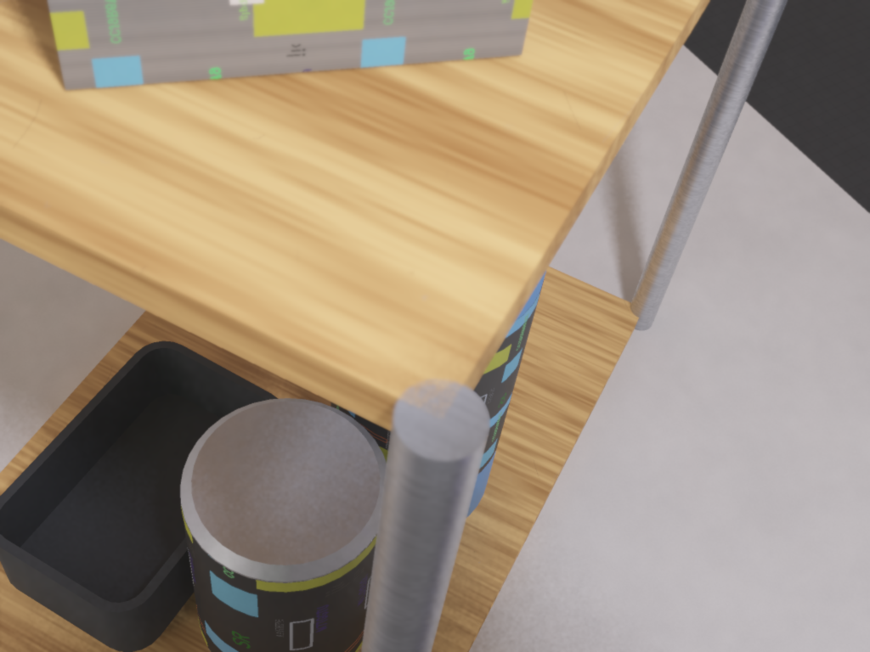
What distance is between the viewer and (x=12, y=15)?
0.728ft

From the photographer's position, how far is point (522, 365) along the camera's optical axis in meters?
0.577

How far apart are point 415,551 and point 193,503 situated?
0.697ft

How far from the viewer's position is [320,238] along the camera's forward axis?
0.639 ft

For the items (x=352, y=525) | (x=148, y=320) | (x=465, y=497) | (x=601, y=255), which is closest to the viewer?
(x=465, y=497)

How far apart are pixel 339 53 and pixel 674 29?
0.243 feet

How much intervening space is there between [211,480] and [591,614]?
0.202 m

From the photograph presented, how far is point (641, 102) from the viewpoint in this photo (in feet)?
0.760

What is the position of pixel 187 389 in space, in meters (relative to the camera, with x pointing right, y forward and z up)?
(-0.117, 0.534, -0.030)

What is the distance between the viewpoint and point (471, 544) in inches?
20.19

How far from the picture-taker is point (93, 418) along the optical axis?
1.615ft

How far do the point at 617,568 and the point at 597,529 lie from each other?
21 mm

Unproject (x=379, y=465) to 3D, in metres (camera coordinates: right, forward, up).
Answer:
(-0.020, 0.407, -0.050)

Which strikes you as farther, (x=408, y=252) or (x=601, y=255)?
(x=601, y=255)

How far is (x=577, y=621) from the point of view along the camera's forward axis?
0.506 m

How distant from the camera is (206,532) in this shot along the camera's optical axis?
38.4 cm

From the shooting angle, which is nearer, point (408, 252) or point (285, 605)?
point (408, 252)
